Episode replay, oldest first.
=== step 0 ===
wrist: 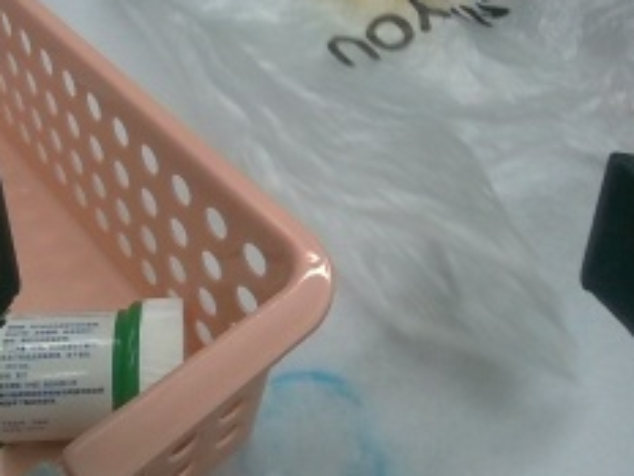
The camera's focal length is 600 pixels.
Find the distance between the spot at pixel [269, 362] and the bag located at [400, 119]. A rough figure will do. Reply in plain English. Roughly 222mm in a straight line.
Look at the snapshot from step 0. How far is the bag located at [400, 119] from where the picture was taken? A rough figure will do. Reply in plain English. Close to 308mm.
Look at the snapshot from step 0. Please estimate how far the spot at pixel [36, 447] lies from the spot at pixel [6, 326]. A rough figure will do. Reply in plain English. The distance is about 40mm.
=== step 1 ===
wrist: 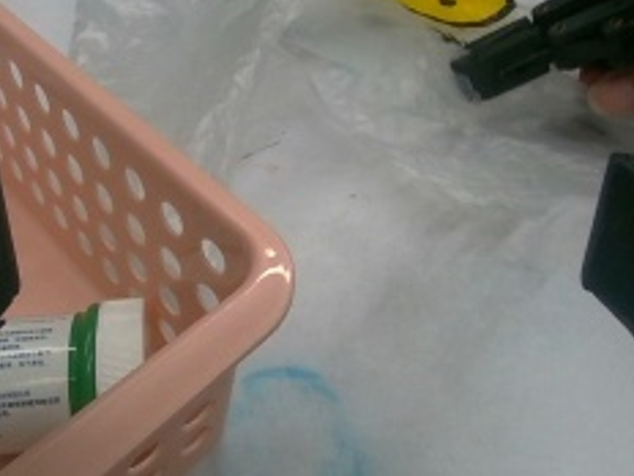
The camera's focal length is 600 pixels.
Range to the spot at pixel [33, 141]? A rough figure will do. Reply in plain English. The spot at pixel [33, 141] sits about 179mm away.
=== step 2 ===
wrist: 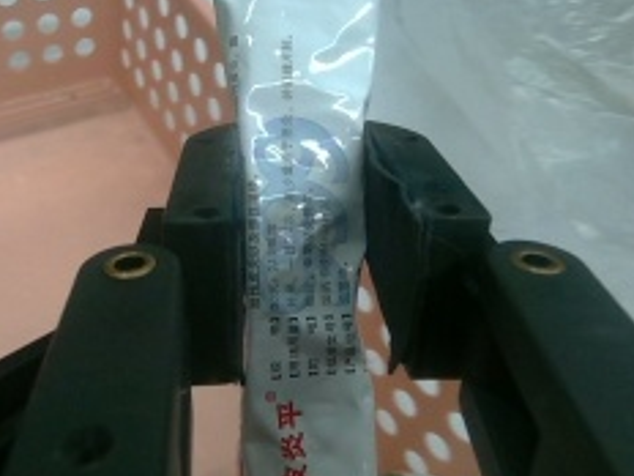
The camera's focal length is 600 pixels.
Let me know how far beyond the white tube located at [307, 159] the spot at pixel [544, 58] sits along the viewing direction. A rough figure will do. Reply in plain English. That's about 277mm.
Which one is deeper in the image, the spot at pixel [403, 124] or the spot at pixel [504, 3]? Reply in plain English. The spot at pixel [504, 3] is the more distant one.
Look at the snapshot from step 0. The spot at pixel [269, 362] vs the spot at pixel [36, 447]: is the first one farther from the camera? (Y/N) N
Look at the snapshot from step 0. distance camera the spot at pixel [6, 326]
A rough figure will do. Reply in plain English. It's 154mm away.
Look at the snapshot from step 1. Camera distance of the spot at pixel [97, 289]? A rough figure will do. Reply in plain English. About 197mm.
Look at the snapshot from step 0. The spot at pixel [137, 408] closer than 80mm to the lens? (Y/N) N
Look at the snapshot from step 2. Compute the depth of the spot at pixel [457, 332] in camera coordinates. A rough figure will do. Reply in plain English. The camera is 89mm from the spot at pixel [457, 332].
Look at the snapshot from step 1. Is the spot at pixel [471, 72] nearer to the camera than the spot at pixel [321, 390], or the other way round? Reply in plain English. I'd say the spot at pixel [321, 390].
